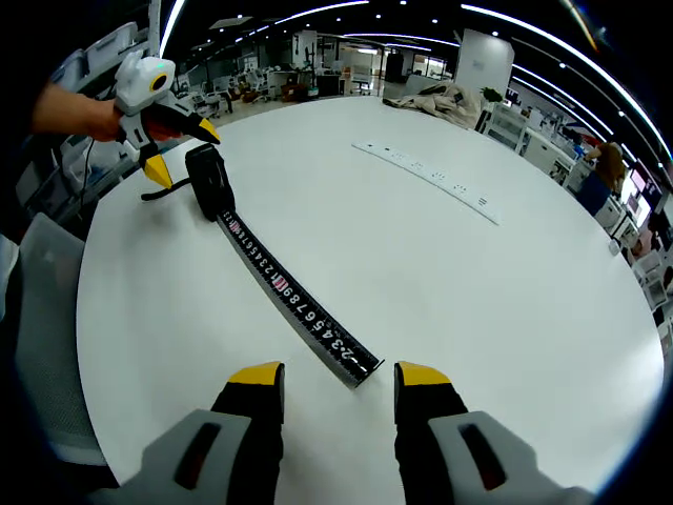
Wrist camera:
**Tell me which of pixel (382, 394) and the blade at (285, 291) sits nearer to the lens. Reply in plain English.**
Pixel (382, 394), it seems.

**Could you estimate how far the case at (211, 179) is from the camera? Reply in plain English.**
Roughly 0.215 m.

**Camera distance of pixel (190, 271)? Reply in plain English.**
I'd estimate 0.199 m.

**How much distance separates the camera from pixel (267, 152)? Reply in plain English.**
It's 0.375 m away.

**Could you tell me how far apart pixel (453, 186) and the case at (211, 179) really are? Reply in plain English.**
About 0.358 m apart.

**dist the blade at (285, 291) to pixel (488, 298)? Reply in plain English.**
Roughly 0.202 m.

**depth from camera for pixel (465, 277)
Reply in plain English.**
That's 0.211 m.

